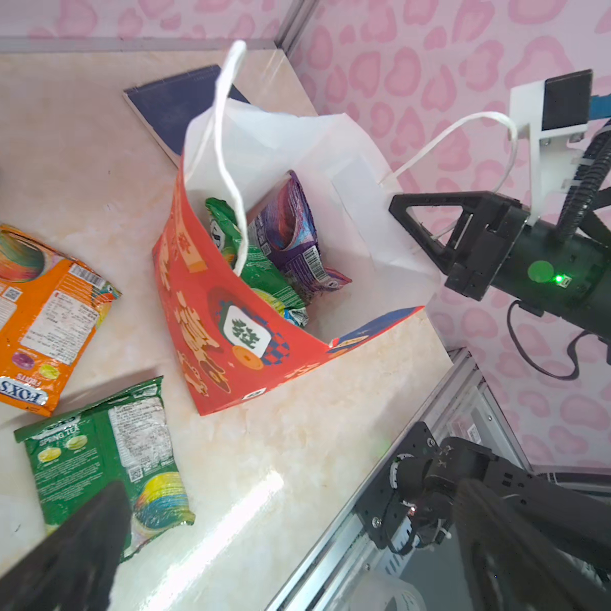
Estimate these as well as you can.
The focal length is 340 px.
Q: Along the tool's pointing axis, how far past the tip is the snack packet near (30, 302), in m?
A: Looks like 0.249 m.
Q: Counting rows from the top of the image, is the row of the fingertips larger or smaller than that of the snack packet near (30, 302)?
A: The row number is larger for the fingertips.
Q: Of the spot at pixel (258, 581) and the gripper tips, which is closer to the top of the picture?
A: The gripper tips are closer to the top edge than the spot at pixel (258, 581).
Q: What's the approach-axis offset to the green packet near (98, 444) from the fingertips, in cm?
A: About 18.4 cm along the axis.
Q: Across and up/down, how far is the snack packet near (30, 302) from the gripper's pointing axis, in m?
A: To line the gripper up with the snack packet near (30, 302) in its own frame, it should move 0.257 m left and 0.064 m down.
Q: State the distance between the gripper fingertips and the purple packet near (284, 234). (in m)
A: Something like 0.302 m.
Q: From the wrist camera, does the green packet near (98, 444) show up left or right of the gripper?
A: Confirmed: left.
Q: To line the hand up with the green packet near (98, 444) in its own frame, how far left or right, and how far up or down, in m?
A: Move the gripper 0.187 m left and 0.178 m down.
